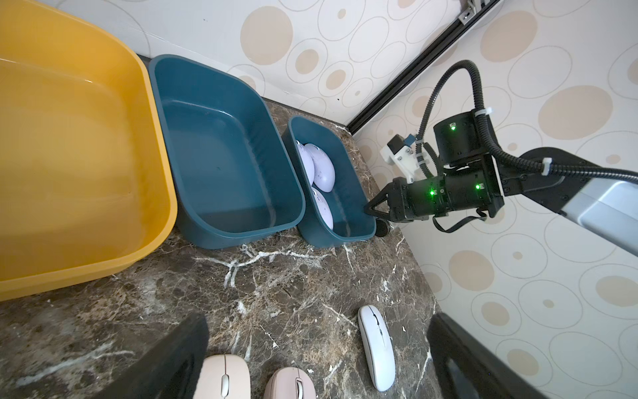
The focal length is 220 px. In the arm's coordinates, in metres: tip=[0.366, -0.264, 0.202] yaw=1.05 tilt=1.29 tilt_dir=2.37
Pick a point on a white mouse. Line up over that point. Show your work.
White mouse: at (377, 344)
Going straight down, the gripper lands at: (181, 371)
Error right in the picture ≈ 0.264 m
Error up in the picture ≈ 0.048 m
Picture right, in the arm's axes = (cos(yaw), sin(yaw)) = (cos(1.05), sin(1.05)) = (0.498, 0.867)
Picture up, in the arm's axes = (-sin(yaw), cos(yaw)) = (-0.867, 0.498)
Move = error right × picture right + error up × picture up = 0.264 × (0.498, 0.867) + 0.048 × (-0.867, 0.498) = (0.090, 0.253) m
Target = tip + move = (0.366, -0.264) + (0.090, 0.253) = (0.456, -0.011) m
Length of the move = √(0.090² + 0.253²) = 0.269 m
Lined up before the move (within 0.02 m)? 0.269 ≥ 0.02, so no
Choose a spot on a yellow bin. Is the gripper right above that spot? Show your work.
Yellow bin: at (89, 204)
Going straight down, the gripper lands at: (181, 371)
Error right in the picture ≈ -0.127 m
Error up in the picture ≈ 0.111 m
Picture right, in the arm's axes = (cos(yaw), sin(yaw)) = (cos(1.05), sin(1.05)) = (0.498, 0.867)
Picture up, in the arm's axes = (-sin(yaw), cos(yaw)) = (-0.867, 0.498)
Move = error right × picture right + error up × picture up = -0.127 × (0.498, 0.867) + 0.111 × (-0.867, 0.498) = (-0.159, -0.055) m
Target = tip + move = (0.366, -0.264) + (-0.159, -0.055) = (0.207, -0.319) m
Length of the move = √((-0.159)² + (-0.055)²) = 0.168 m
Lined up (within 0.02 m)? 0.168 ≥ 0.02, so no
